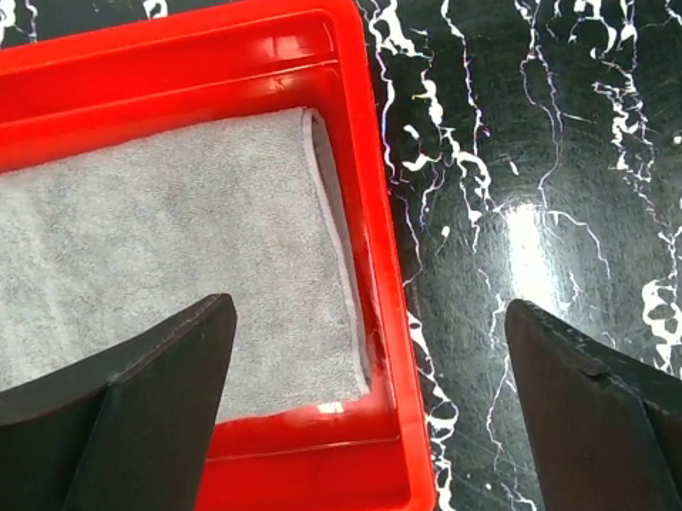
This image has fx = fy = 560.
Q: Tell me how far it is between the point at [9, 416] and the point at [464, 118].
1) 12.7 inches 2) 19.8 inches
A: 1
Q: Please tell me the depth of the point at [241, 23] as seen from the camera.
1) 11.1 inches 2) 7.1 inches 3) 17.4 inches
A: 1
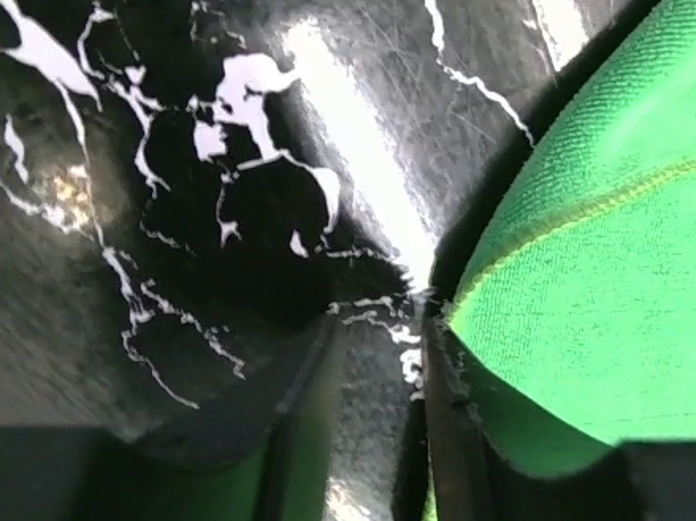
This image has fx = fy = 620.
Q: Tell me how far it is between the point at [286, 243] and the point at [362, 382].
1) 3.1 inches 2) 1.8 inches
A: 2
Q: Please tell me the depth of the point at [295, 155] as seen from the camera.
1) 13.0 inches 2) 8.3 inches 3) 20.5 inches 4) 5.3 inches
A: 4
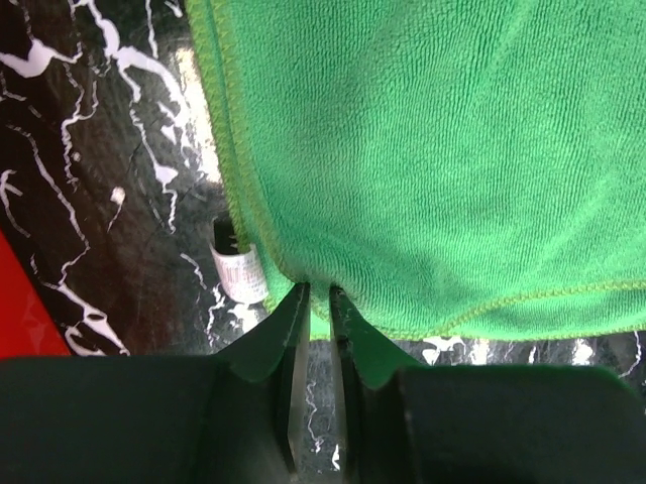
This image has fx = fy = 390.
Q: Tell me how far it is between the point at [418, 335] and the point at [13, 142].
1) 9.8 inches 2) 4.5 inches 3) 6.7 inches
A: 3
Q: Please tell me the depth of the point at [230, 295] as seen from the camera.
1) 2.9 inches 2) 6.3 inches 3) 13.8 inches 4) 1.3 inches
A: 2
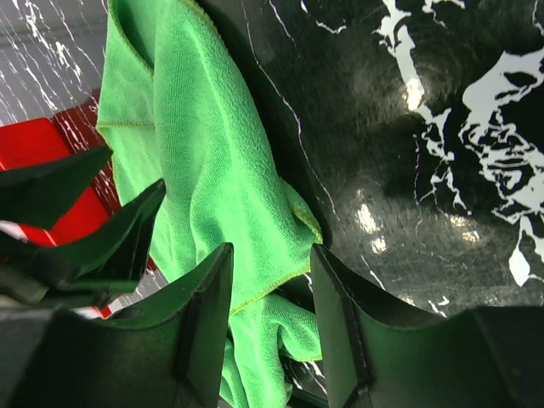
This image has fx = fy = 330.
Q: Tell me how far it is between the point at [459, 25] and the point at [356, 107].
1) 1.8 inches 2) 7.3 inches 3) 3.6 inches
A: 1
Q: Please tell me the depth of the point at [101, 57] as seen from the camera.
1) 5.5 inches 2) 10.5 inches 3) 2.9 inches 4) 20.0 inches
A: 2
